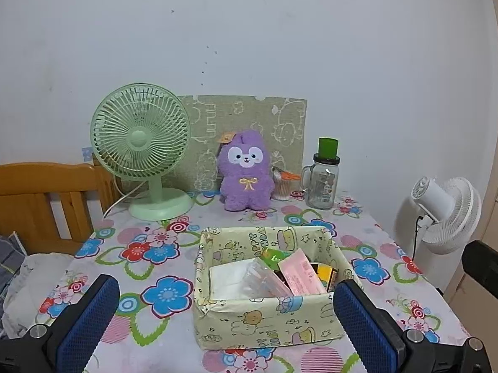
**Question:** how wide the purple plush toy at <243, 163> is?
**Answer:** 0.130 meters

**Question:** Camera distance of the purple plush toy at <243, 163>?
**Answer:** 0.647 meters

